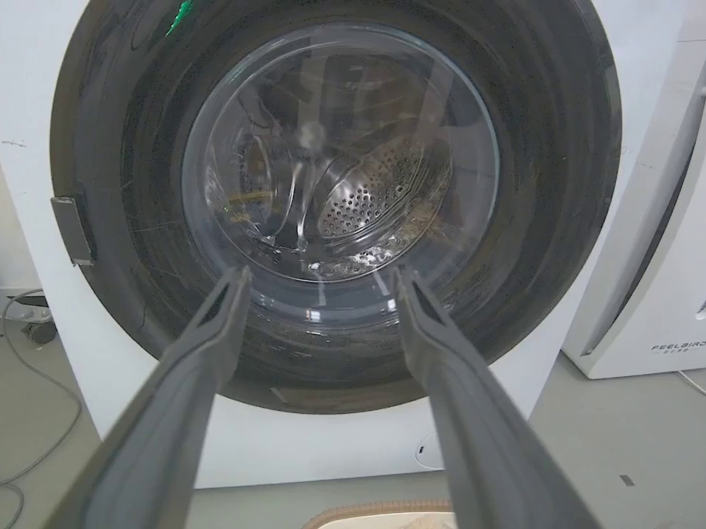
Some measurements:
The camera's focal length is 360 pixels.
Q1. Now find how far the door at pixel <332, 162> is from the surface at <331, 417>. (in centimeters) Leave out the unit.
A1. 33.7

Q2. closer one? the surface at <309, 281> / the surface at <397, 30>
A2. surface at <397, 30>

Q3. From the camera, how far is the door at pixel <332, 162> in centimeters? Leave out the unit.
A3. 36.8

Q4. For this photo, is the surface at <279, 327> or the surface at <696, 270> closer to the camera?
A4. surface at <279, 327>

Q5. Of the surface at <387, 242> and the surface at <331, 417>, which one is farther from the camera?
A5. surface at <331, 417>

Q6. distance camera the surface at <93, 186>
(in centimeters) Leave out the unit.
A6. 27.6

